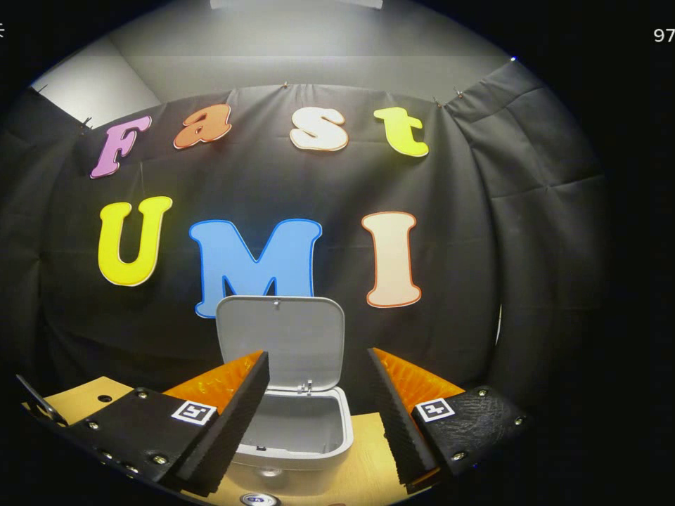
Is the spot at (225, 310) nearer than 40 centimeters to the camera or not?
yes
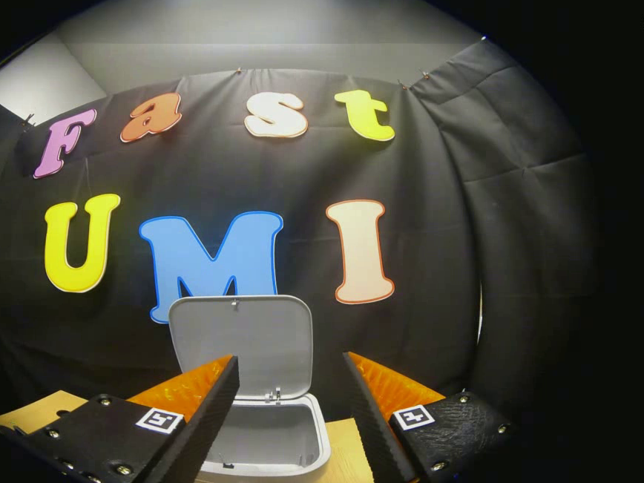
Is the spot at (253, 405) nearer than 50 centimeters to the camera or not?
yes
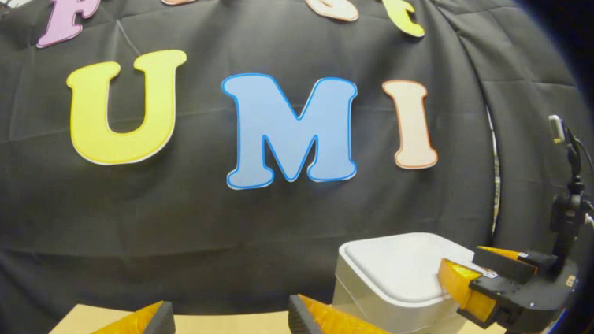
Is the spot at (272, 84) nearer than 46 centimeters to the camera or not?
no
